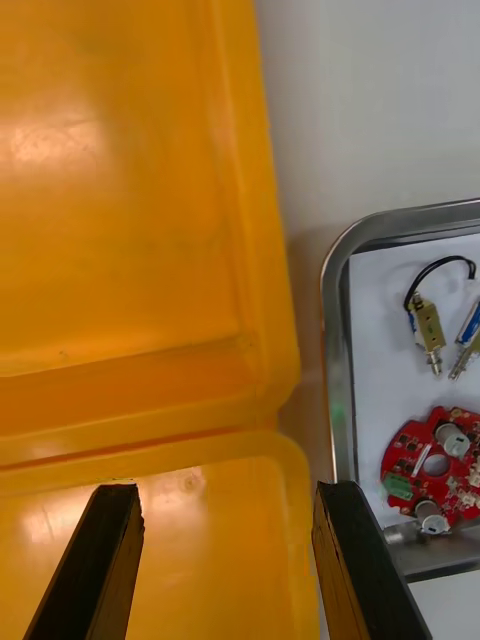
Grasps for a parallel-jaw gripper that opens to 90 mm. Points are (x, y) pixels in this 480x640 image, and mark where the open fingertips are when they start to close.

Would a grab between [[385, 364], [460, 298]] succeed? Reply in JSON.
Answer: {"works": true}

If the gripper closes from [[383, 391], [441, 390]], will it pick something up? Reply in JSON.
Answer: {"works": false, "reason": "misses"}

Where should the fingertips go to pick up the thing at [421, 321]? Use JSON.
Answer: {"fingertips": [[384, 319], [448, 316]]}

